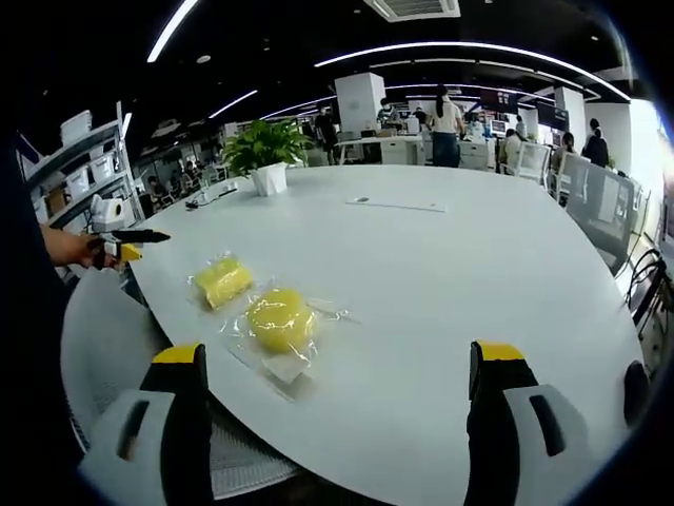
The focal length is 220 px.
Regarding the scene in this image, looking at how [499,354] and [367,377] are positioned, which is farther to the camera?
[367,377]

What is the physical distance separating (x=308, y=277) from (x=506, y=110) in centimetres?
339.5

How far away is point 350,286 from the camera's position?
0.327 meters

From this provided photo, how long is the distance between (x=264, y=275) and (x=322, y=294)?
127 mm

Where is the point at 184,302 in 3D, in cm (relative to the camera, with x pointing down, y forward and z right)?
(9.9, 33.3, -28.7)

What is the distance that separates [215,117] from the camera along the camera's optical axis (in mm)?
4805

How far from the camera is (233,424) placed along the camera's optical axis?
0.494ft

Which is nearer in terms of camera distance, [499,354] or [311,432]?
[499,354]

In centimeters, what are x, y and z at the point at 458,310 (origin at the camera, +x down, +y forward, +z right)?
(7.9, 24.7, 15.3)

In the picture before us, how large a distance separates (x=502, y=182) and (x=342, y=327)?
2.969 ft

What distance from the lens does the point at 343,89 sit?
459.7cm

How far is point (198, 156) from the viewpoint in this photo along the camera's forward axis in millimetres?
4837

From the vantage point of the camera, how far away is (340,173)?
3.628 ft

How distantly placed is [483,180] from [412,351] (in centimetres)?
85.3

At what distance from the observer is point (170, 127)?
12.936ft

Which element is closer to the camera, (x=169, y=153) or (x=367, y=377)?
(x=367, y=377)

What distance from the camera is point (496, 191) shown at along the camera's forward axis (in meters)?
0.629

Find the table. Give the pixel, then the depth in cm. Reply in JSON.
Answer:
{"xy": [453, 274], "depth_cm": 30.9}
